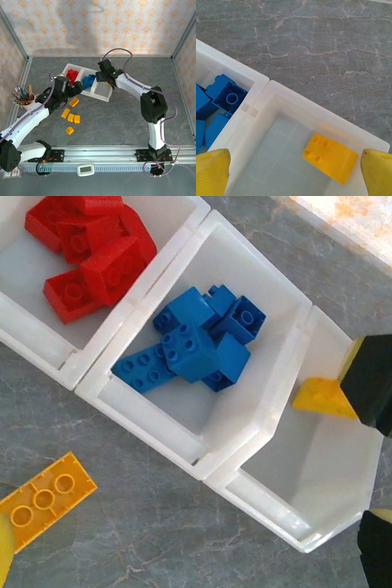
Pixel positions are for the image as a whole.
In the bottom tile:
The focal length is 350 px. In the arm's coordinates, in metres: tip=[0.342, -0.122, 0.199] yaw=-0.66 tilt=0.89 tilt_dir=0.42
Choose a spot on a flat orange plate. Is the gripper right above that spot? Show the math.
Flat orange plate: at (44, 498)
Where the gripper would land: (61, 517)
Offset right in the image ≈ -0.012 m
Offset up in the image ≈ 0.012 m
Image right, in the arm's axes = (cos(yaw), sin(yaw)) = (cos(-0.66), sin(-0.66)) = (0.790, -0.613)
Image up, in the arm's axes = (-sin(yaw), cos(yaw)) = (0.613, 0.790)
Move = offset right × image right + offset up × image up = -0.012 × (0.790, -0.613) + 0.012 × (0.613, 0.790) = (-0.002, 0.017) m
Goal = tip + move = (0.342, -0.122) + (-0.002, 0.017) = (0.340, -0.105) m
Length of the move = √((-0.002)² + 0.017²) = 0.017 m
Lined up (within 0.02 m)? 0.017 < 0.02, so yes
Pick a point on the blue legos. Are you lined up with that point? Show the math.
Blue legos: at (196, 344)
Where the gripper would land: (61, 517)
Offset right in the image ≈ 0.083 m
Offset up in the image ≈ 0.126 m
Image right, in the arm's axes = (cos(yaw), sin(yaw)) = (cos(-0.66), sin(-0.66)) = (0.790, -0.613)
Image up, in the arm's axes = (-sin(yaw), cos(yaw)) = (0.613, 0.790)
Move = offset right × image right + offset up × image up = 0.083 × (0.790, -0.613) + 0.126 × (0.613, 0.790) = (0.143, 0.049) m
Goal = tip + move = (0.342, -0.122) + (0.143, 0.049) = (0.485, -0.073) m
Length of the move = √(0.143² + 0.049²) = 0.151 m
Lined up (within 0.02 m)? 0.151 ≥ 0.02, so no
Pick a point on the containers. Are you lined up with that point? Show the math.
Containers: at (89, 373)
Where the gripper would land: (61, 517)
Offset right in the image ≈ 0.005 m
Offset up in the image ≈ 0.094 m
Image right, in the arm's axes = (cos(yaw), sin(yaw)) = (cos(-0.66), sin(-0.66)) = (0.790, -0.613)
Image up, in the arm's axes = (-sin(yaw), cos(yaw)) = (0.613, 0.790)
Move = offset right × image right + offset up × image up = 0.005 × (0.790, -0.613) + 0.094 × (0.613, 0.790) = (0.062, 0.071) m
Goal = tip + move = (0.342, -0.122) + (0.062, 0.071) = (0.404, -0.051) m
Length of the move = √(0.062² + 0.071²) = 0.094 m
Lined up (within 0.02 m)? 0.094 ≥ 0.02, so no
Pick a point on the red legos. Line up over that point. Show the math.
Red legos: at (89, 250)
Where the gripper would land: (61, 517)
Offset right in the image ≈ 0.000 m
Offset up in the image ≈ 0.199 m
Image right, in the arm's axes = (cos(yaw), sin(yaw)) = (cos(-0.66), sin(-0.66)) = (0.790, -0.613)
Image up, in the arm's axes = (-sin(yaw), cos(yaw)) = (0.613, 0.790)
Move = offset right × image right + offset up × image up = 0.000 × (0.790, -0.613) + 0.199 × (0.613, 0.790) = (0.122, 0.157) m
Goal = tip + move = (0.342, -0.122) + (0.122, 0.157) = (0.464, 0.035) m
Length of the move = √(0.122² + 0.157²) = 0.199 m
Lined up already (within 0.02 m)? 0.199 ≥ 0.02, so no
